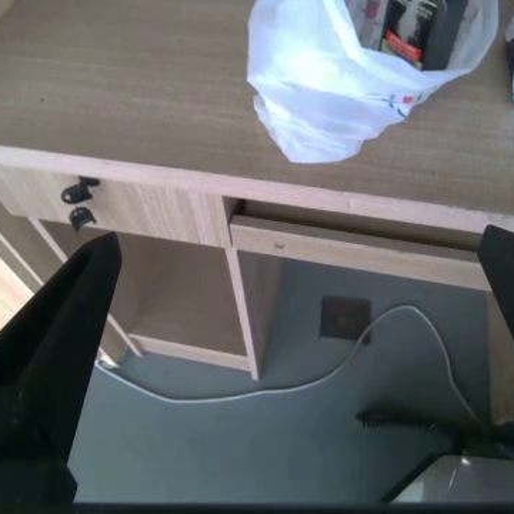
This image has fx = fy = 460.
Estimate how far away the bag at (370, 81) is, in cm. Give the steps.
Physical size ≈ 16.5 cm
Endpoints: (249, 81), (450, 81)
Size in pixels = 450 − 249 = 201 px
Depth = focal length × physical size / size in pixels = 460 × 16.5 / 201 = 37.8 cm
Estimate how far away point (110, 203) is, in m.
0.524
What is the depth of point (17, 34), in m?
0.550
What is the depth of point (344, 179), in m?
0.416
